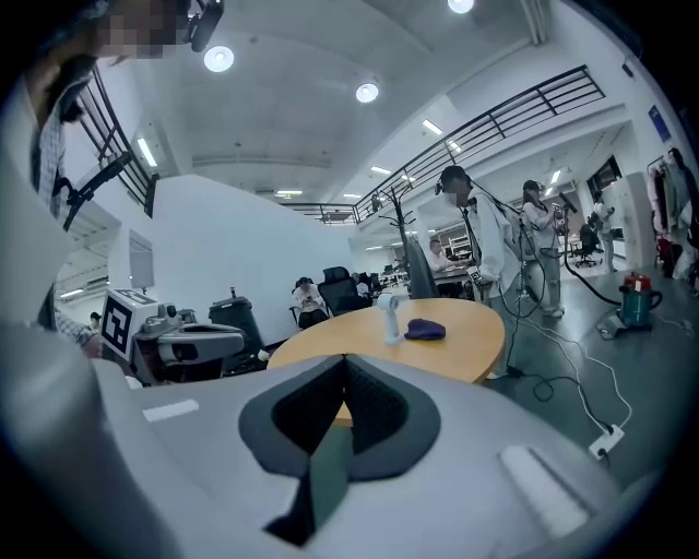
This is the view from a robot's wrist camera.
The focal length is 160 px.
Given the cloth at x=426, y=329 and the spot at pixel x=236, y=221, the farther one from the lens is the spot at pixel x=236, y=221.
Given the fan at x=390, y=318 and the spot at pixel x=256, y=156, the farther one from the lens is the spot at pixel x=256, y=156.
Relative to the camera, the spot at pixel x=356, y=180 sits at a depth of 598cm.
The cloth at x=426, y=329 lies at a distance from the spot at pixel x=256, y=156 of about 621cm.
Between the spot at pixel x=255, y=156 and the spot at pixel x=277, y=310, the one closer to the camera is the spot at pixel x=277, y=310.
